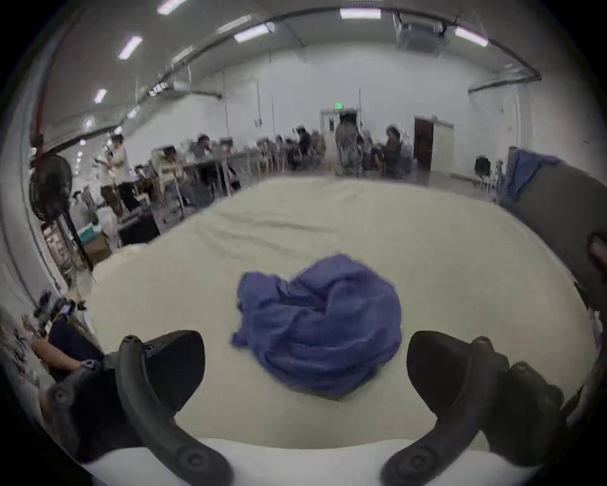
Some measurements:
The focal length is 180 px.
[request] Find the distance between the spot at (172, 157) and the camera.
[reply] Looks like 164.2 cm.
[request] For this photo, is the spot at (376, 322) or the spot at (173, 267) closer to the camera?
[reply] the spot at (376, 322)
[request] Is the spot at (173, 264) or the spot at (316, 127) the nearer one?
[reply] That's the spot at (173, 264).
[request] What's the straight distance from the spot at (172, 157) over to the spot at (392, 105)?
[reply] 681.9 cm
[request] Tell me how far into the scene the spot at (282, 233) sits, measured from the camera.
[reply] The camera is 53.5 cm from the spot at (282, 233).
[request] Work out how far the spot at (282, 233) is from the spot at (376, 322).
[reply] I get 38.5 cm.
